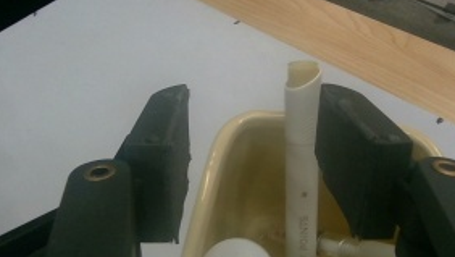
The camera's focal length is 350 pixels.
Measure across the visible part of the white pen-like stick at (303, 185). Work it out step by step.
Real size ≈ 1.1 cm
Endpoints: (286, 185), (317, 186)
Size in pixels = √((317 - 286)² + (186 - 185)²) = 31 px
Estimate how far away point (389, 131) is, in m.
0.077
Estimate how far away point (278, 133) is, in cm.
14.1
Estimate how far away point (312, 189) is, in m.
0.130
